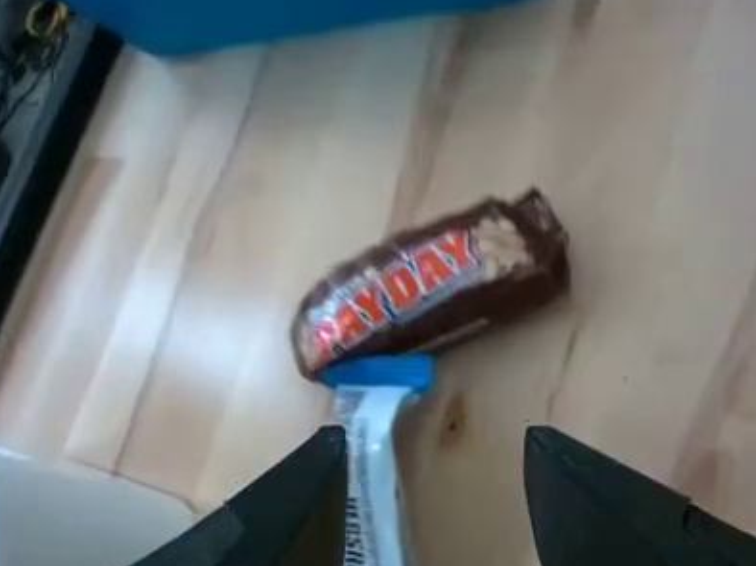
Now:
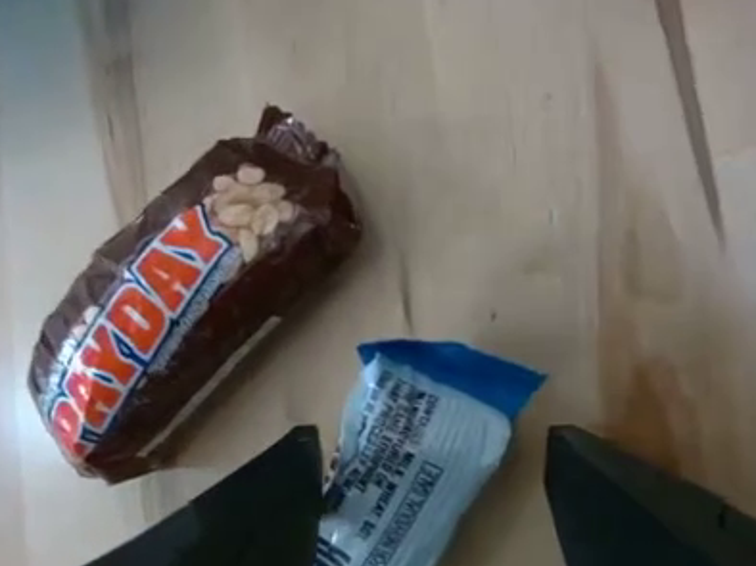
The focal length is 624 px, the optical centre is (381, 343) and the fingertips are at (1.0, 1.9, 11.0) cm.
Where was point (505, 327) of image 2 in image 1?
[630, 389]
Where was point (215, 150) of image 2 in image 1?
[487, 203]
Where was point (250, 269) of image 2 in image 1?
[486, 284]
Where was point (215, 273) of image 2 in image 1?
[463, 278]
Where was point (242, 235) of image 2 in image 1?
[489, 261]
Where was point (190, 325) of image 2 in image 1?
[434, 304]
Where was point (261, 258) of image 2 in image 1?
[496, 280]
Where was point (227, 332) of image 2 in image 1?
[453, 317]
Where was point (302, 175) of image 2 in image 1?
[539, 239]
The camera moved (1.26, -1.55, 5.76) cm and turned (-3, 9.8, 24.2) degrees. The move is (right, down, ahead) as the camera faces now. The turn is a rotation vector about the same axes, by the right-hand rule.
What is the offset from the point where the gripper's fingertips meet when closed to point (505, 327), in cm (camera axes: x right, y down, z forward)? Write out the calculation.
In image 1: (630, 389)
Lens distortion: small
With the camera's turn undone = (630, 389) rotated by (3, -9.8, -24.2) degrees = (507, 276)
Shift in y = 276 - 327 = -51 px
Pixels from centre = 276 - 343 = -67 px
Depth = (focal length * move down - pixels from centre * move ahead) / shift = (624 * (-1.55) - (-67) * 5.76) / (-51) = (-967.2 - (-385.92)) / (-51) = -581.28 / (-51) = 11.4 cm
Right of the camera = (x - centre x) * depth / focal length = (505 - 381) * 11.4 / 624 = 2.3 cm
Down from the camera = (y - centre y) * depth / focal length = (327 - 343) * 11.4 / 624 = -0.3 cm
Offset = (right, down, depth) - fingertips = (2.3, -0.3, 11.4) - (1.0, 1.9, 11.0) = (1.3, -2.2, 0.4) cm
If I closed now, would that point be between the fingertips? no
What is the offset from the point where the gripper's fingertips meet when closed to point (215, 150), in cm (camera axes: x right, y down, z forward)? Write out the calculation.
In image 1: (487, 203)
Lens distortion: small
With the camera's turn undone = (487, 203) rotated by (3, -9.8, -24.2) degrees = (309, 161)
Shift in x = 309 - 215 = 94 px
Pixels from centre = 309 - 381 = -72 px
Depth = (focal length * move right - pixels from centre * move ahead) / shift = (624 * 1.26 - (-72) * 5.76) / 94 = (786.24 - (-414.72)) / 94 = 1200.96 / 94 = 12.8 cm
Right of the camera = (x - centre x) * depth / focal length = (215 - 381) * 12.8 / 624 = -3.4 cm
Down from the camera = (y - centre y) * depth / focal length = (150 - 343) * 12.8 / 624 = -4.0 cm
Offset = (right, down, depth) - fingertips = (-3.4, -4.0, 12.8) - (1.0, 1.9, 11.0) = (-4.4, -5.9, 1.8) cm
If I closed now, would that point be between the fingertips? no
